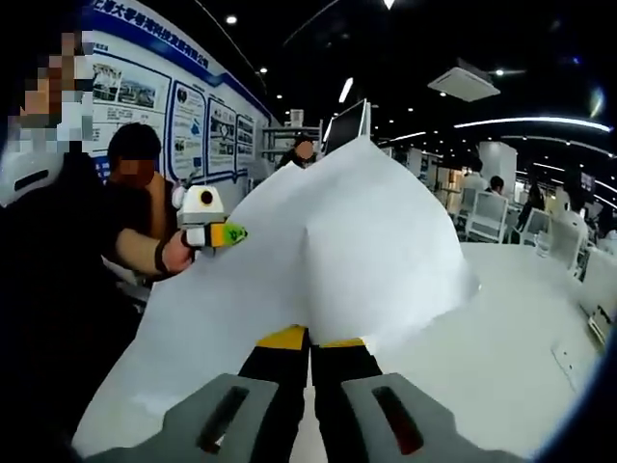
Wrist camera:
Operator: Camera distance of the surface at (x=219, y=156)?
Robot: 2607 mm
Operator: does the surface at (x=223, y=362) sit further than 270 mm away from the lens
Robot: nope
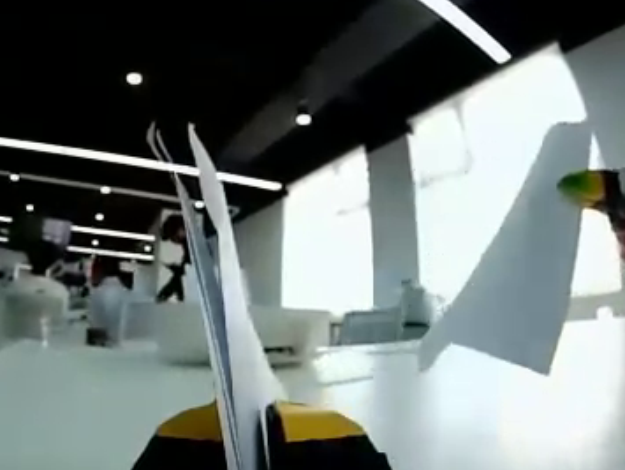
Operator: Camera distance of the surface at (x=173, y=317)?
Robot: 789 mm
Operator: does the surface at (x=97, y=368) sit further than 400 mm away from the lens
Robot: yep
